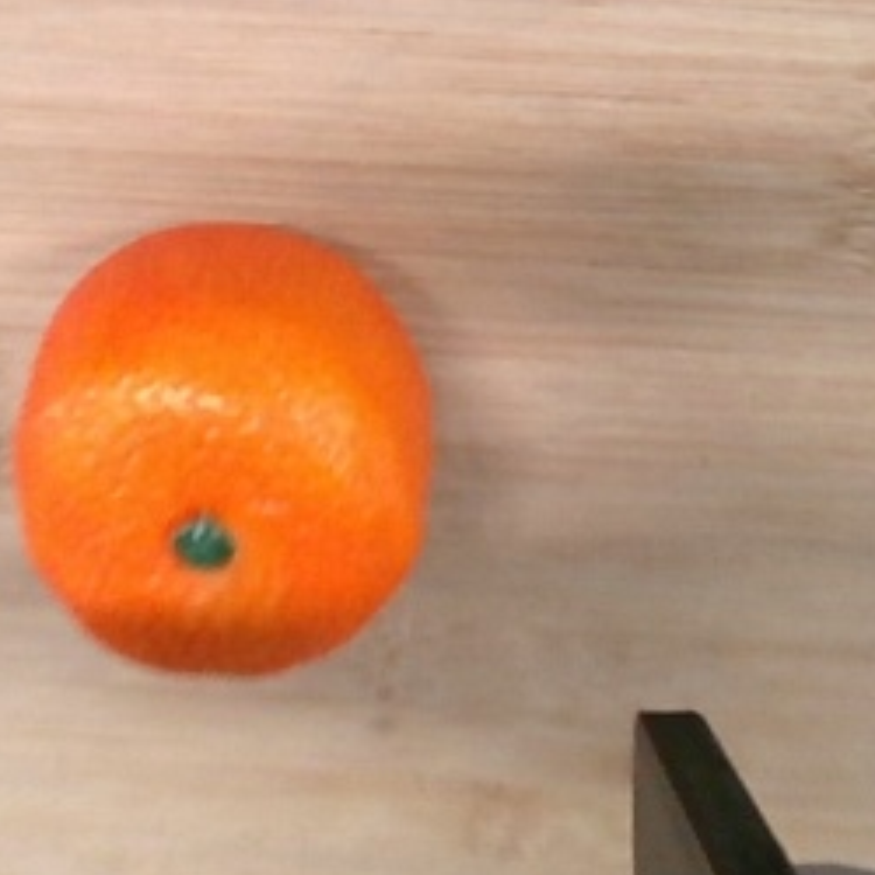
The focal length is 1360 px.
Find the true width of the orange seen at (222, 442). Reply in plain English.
Edge to edge, the orange seen at (222, 442) spans 6.3 cm.
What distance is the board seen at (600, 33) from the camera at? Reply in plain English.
The board seen at (600, 33) has a depth from the camera of 22.3 cm.
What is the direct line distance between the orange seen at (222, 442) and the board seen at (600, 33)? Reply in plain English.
Measured point to point, the orange seen at (222, 442) and the board seen at (600, 33) are 9.2 cm apart.
